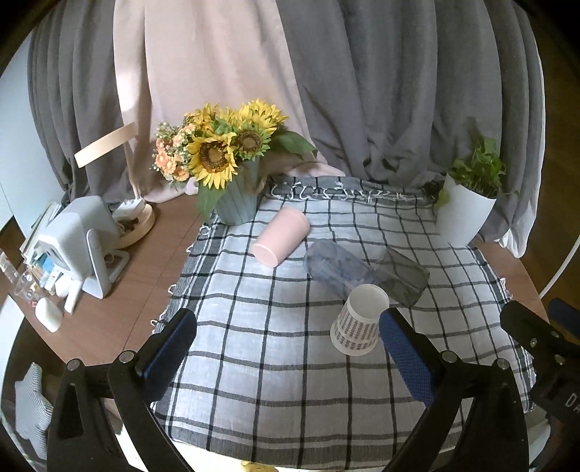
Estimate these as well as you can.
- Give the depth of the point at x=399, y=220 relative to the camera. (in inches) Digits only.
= 20.0
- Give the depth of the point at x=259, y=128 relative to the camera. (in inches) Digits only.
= 13.7
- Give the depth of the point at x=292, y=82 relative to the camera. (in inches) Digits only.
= 18.1
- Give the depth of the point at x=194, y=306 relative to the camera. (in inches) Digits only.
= 13.7
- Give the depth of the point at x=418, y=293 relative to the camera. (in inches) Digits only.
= 11.8
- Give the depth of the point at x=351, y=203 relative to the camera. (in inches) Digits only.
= 21.8
